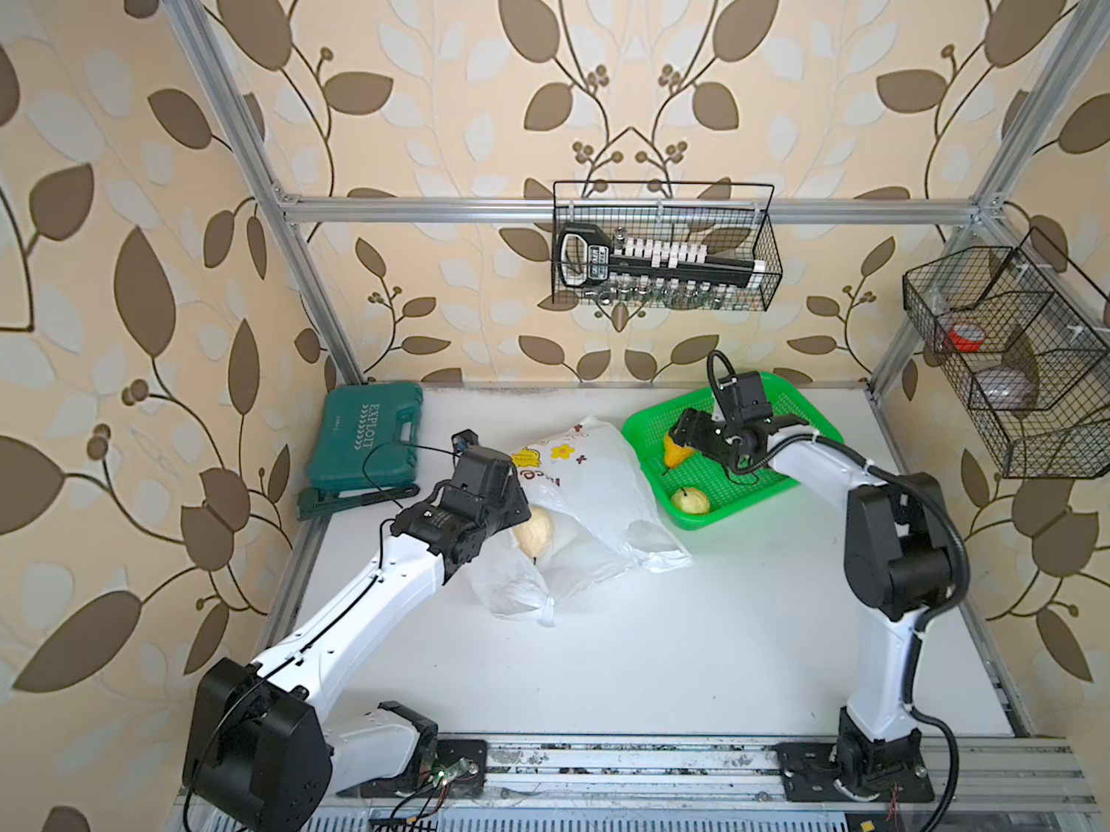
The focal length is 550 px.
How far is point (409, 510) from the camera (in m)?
0.594
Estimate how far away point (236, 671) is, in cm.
42.4
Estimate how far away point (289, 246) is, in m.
0.982
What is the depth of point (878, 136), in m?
0.856
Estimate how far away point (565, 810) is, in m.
0.730
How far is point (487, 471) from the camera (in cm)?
63.2
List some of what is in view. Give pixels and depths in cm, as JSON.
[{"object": "green plastic tool case", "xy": [366, 438], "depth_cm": 108.2}, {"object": "aluminium base rail", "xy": [1004, 791], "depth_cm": 74.6}, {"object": "clear plastic piece in basket", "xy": [992, 388], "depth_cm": 73.7}, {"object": "red tape roll", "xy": [968, 338], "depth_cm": 83.1}]
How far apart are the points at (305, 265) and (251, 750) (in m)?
0.861
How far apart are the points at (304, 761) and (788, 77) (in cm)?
100.8
